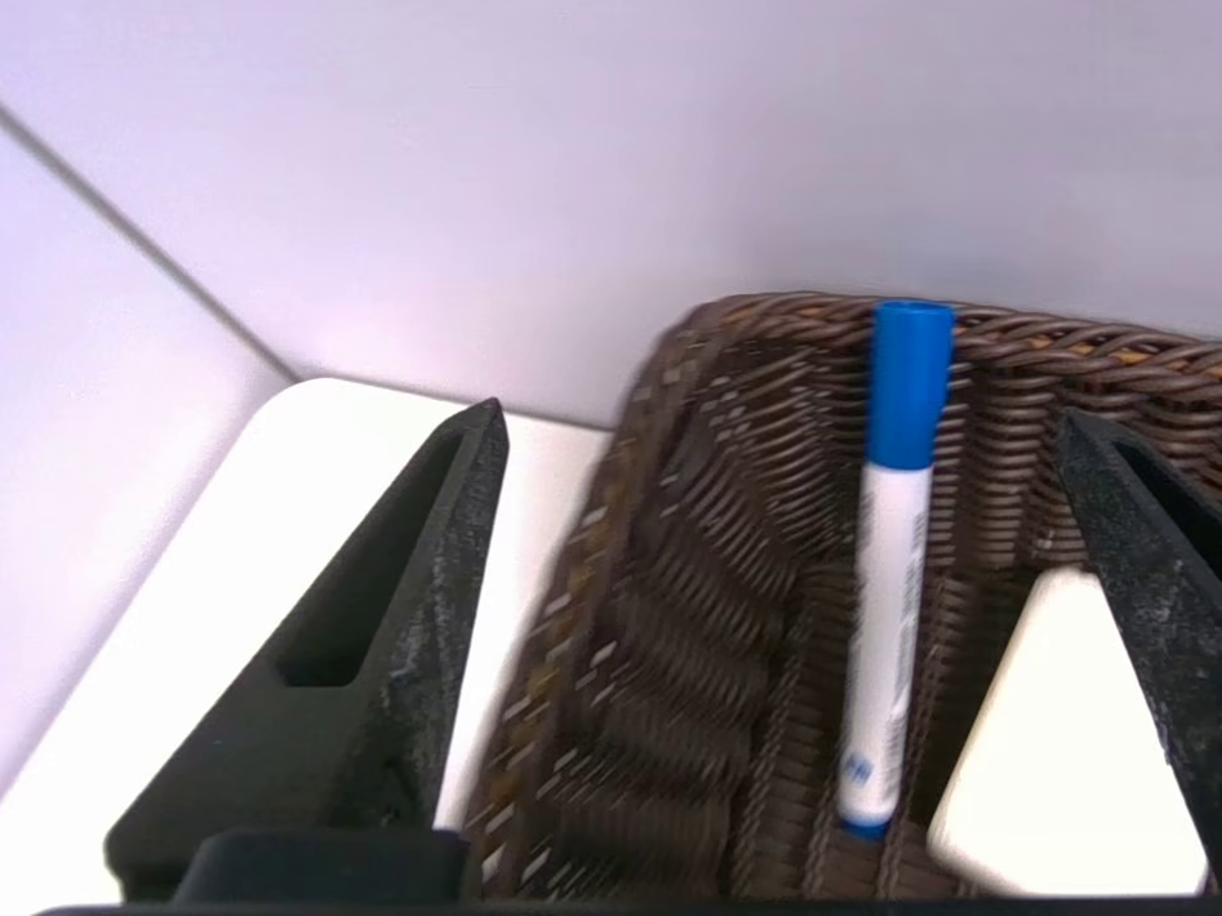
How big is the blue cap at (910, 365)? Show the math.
Physical size ≈ 3.9 cm
Edge pixels: (901, 469), (916, 302)
Size in the image = √((916 − 901)² + (469 − 302)²) = 168 px
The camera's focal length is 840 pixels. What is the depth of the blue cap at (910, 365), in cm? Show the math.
Distance = focal length × physical size / size in the image = 840 × 3.9 / 168 = 19.5 cm
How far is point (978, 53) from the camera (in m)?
0.15
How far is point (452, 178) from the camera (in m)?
0.23
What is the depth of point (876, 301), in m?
0.21
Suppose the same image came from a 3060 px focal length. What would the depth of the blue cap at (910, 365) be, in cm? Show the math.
Distance = focal length × physical size / size in the image = 3060 × 3.9 / 168 = 71.0 cm
